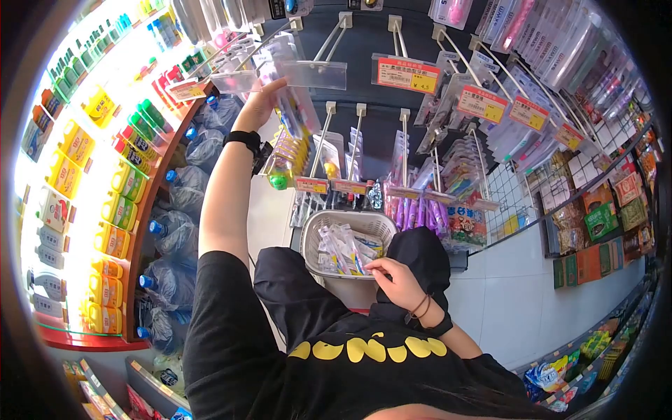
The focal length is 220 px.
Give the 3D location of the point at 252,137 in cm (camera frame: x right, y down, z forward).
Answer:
(-15.8, -12.7, 34.2)

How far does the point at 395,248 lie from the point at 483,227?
46.2cm

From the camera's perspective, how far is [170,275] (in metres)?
0.710

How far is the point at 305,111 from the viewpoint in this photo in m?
0.423

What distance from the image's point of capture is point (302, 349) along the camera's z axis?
0.774 feet

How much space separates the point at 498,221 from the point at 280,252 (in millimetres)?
870

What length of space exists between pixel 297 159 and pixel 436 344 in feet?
1.873

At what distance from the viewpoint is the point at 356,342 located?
25.4 cm

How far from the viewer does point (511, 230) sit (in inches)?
25.38

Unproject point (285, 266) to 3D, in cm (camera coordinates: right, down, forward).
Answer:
(-15.5, 15.6, 56.6)

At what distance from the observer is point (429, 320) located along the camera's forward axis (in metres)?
0.336

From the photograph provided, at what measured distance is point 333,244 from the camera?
89.4cm

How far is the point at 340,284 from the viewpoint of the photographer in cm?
104.1

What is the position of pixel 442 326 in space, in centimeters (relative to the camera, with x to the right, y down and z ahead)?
(18.2, 21.3, 31.9)

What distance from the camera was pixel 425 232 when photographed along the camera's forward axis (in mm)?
595
